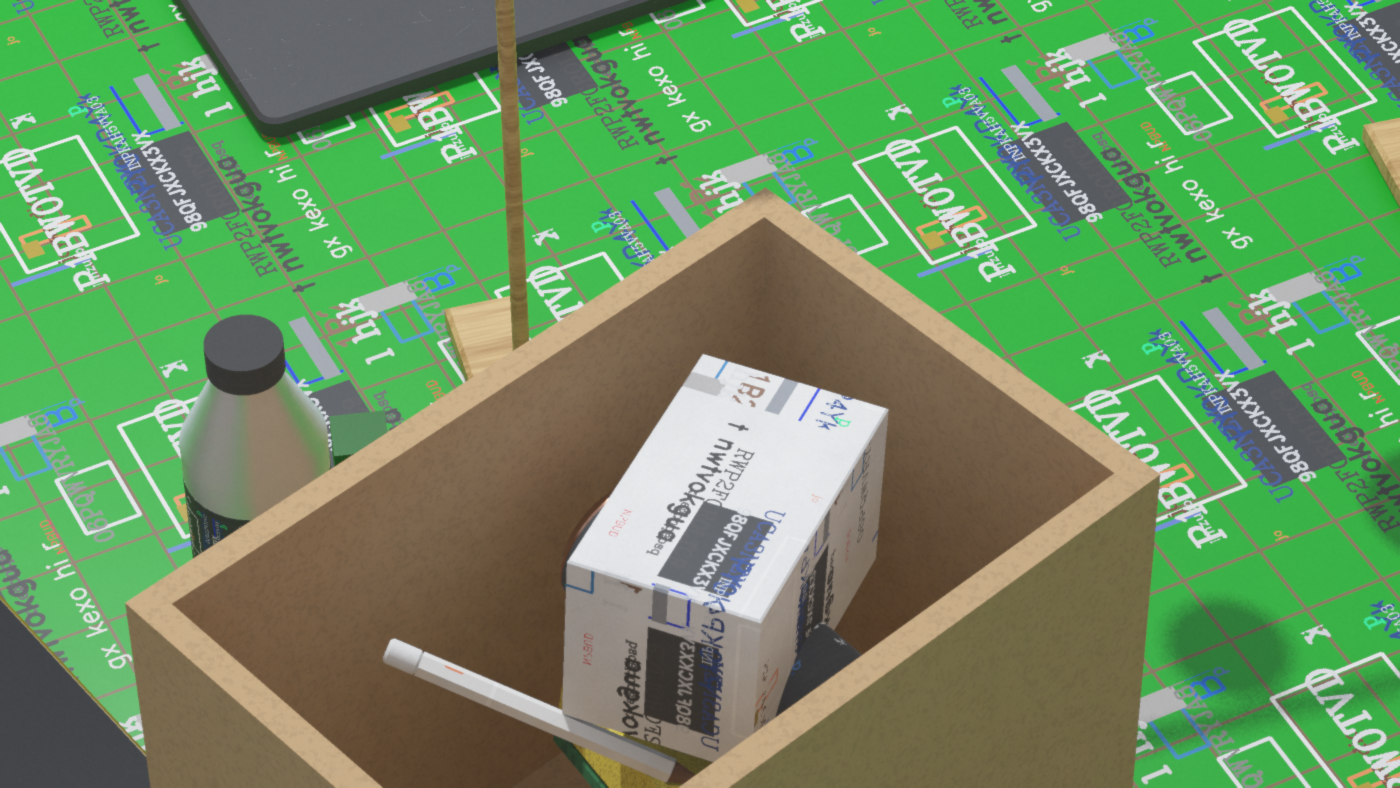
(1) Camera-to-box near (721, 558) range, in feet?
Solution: 5.4
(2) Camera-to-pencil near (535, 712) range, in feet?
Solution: 5.6
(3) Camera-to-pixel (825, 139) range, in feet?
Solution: 7.0
